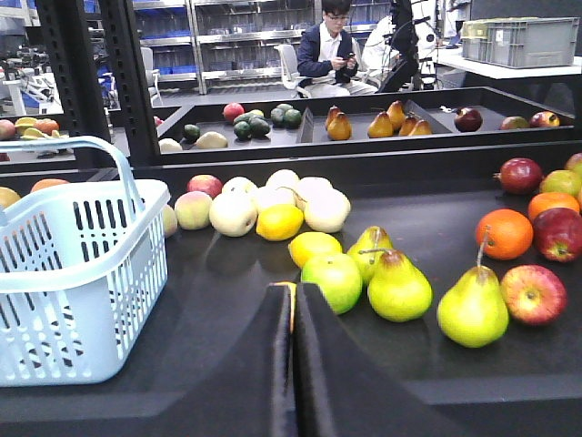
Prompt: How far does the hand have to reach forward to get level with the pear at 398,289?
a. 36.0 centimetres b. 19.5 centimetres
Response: a. 36.0 centimetres

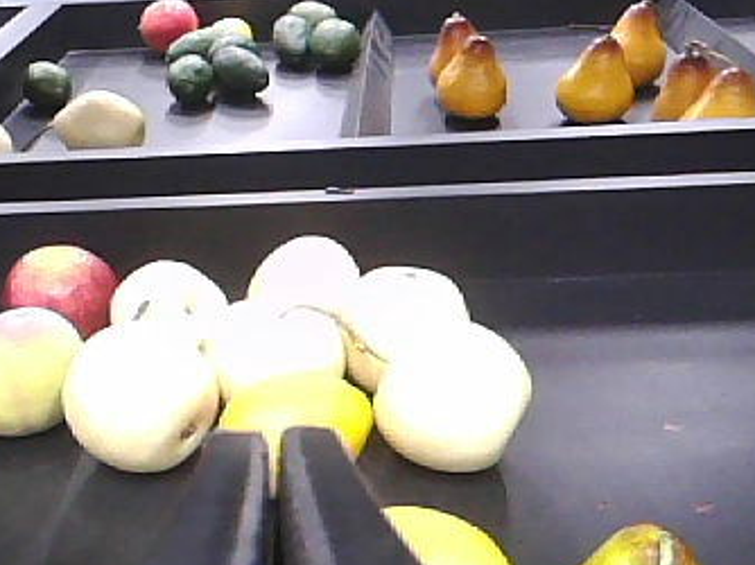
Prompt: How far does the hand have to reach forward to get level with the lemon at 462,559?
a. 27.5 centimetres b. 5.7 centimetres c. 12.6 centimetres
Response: a. 27.5 centimetres

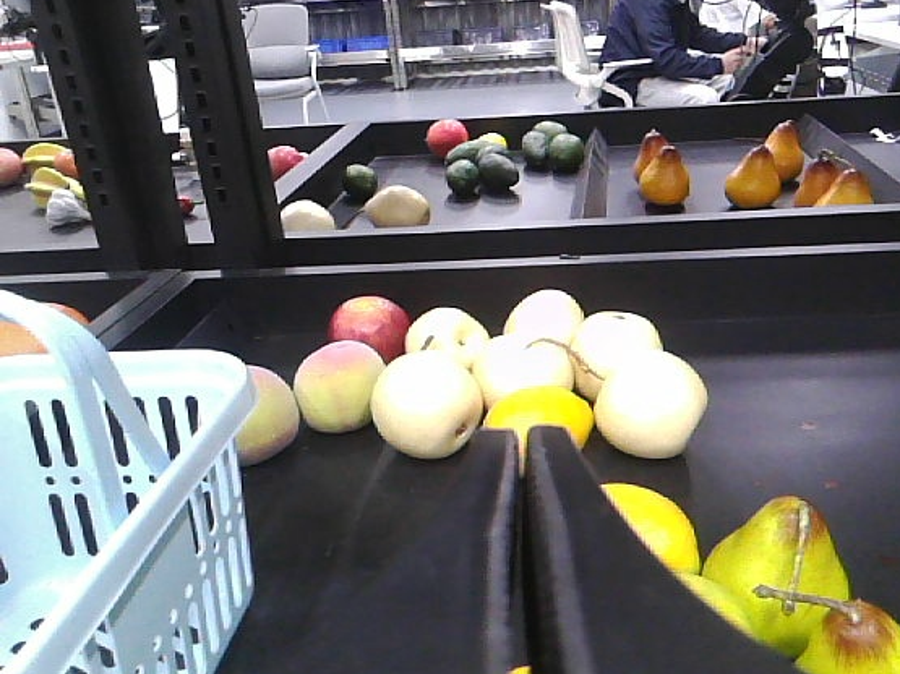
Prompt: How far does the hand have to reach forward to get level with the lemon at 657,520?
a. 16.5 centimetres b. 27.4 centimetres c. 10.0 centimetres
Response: b. 27.4 centimetres

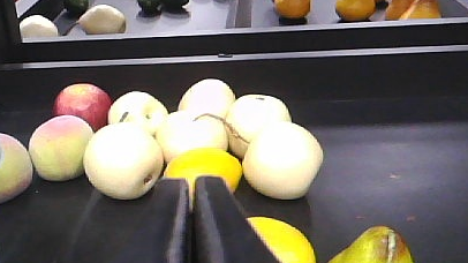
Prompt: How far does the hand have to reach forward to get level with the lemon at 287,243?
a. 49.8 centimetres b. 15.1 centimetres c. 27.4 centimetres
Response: c. 27.4 centimetres

